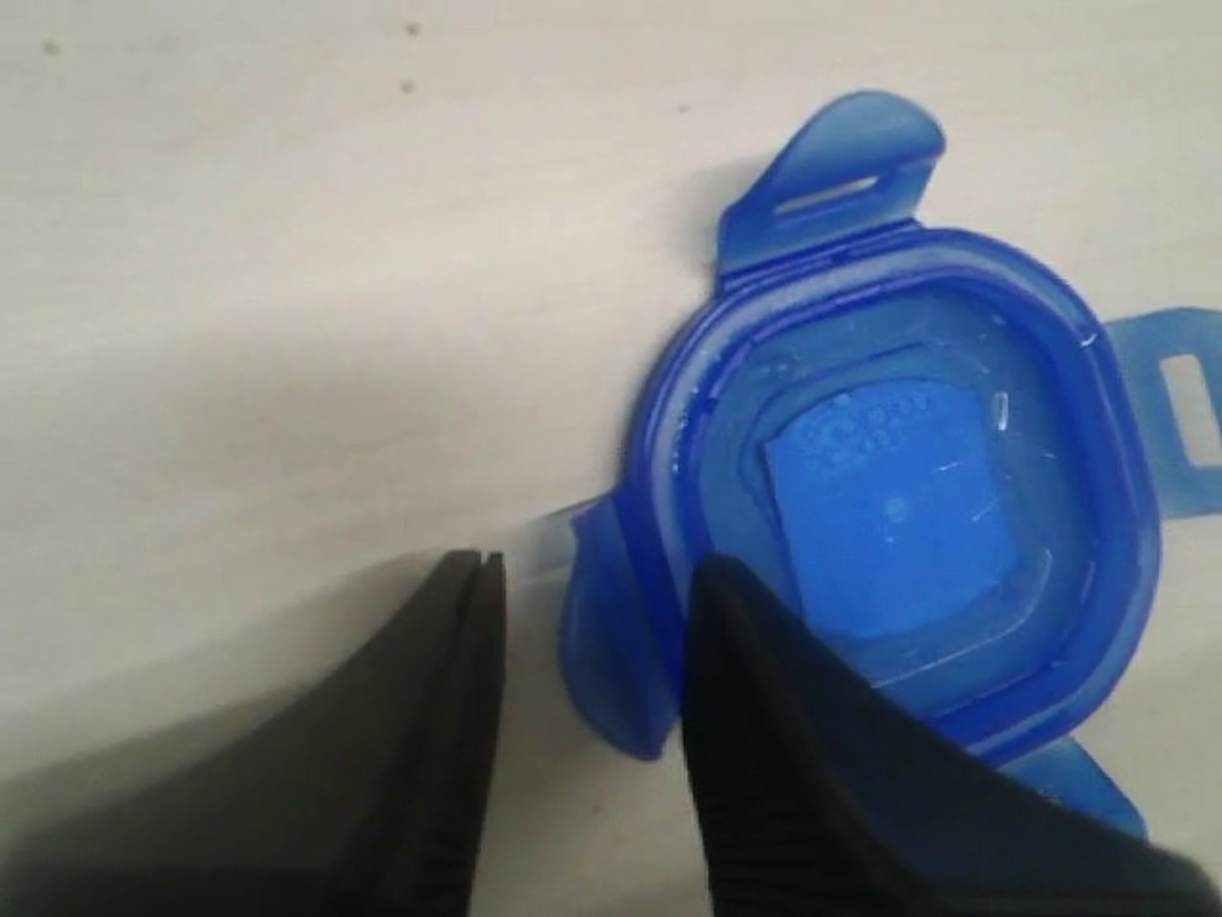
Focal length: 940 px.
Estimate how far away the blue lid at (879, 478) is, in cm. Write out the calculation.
Physical size ≈ 8.8 cm
Opposite edges: (655, 372), (1148, 607)
Size in pixels = √((1148 - 655)² + (607 - 372)²) = 546 px
Depth = focal length × physical size / size in pixels = 940 × 8.8 / 546 = 15.2 cm
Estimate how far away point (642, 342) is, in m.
0.14
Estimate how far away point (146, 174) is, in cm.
12.5
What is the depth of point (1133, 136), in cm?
16.0
